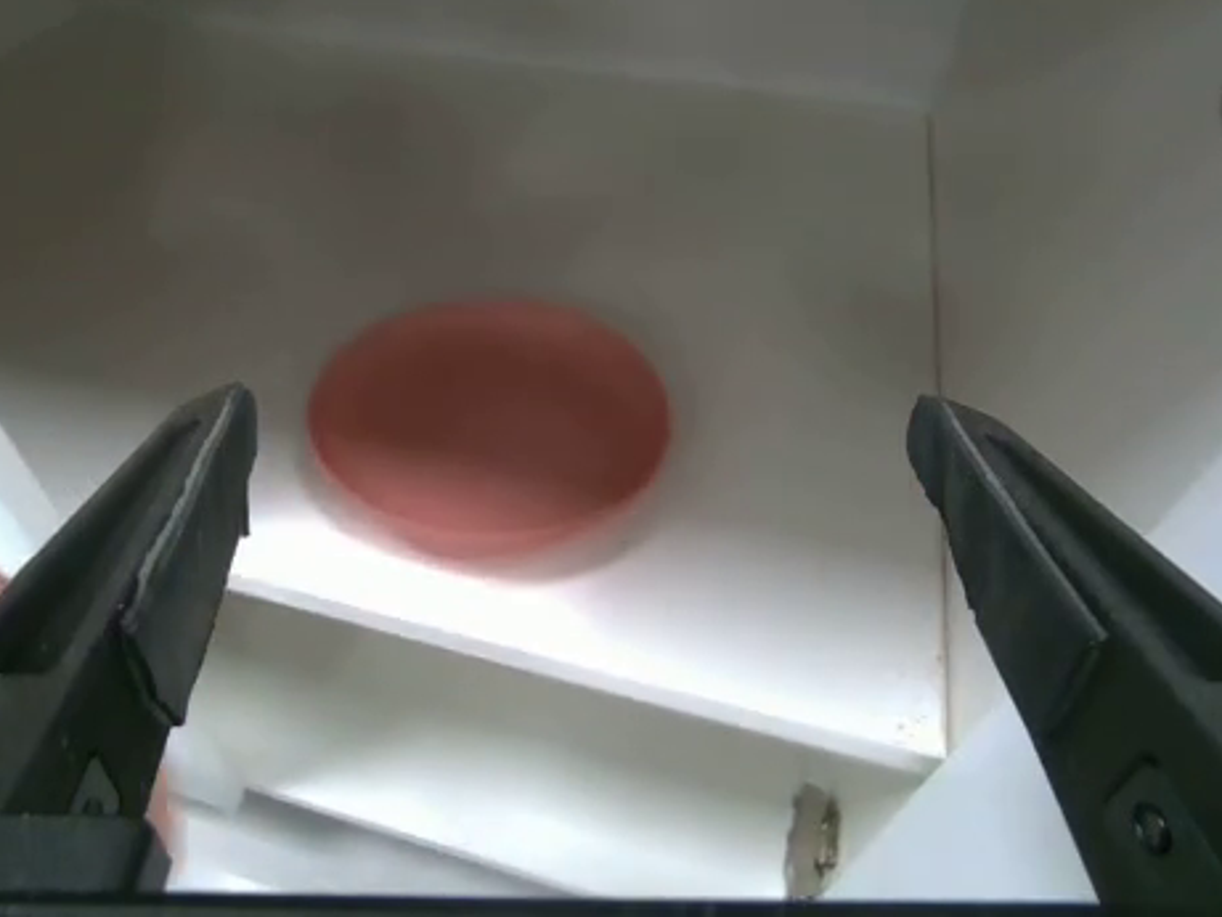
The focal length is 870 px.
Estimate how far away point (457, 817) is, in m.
0.59
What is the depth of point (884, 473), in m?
0.44
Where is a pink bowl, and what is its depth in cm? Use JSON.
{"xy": [489, 401], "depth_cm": 43.3}
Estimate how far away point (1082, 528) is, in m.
0.10
